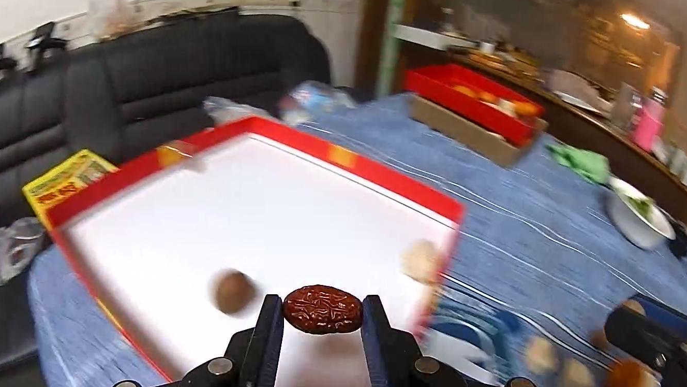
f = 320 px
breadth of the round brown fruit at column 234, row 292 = 0.026 m
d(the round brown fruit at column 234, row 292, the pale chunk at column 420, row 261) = 0.133 m
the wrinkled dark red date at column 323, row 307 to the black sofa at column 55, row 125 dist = 1.067 m
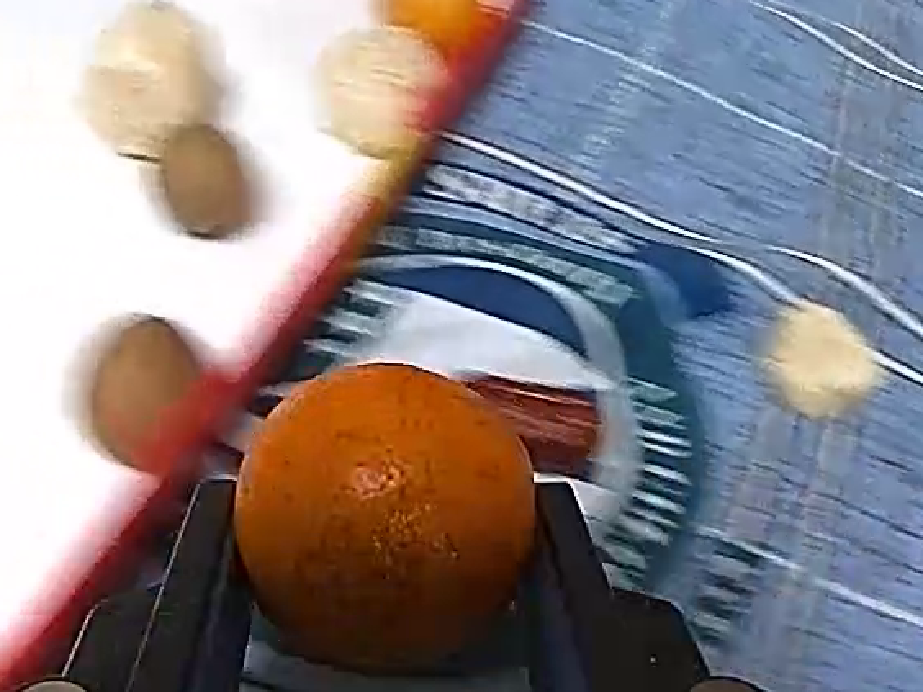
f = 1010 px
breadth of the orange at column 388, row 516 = 0.032 m
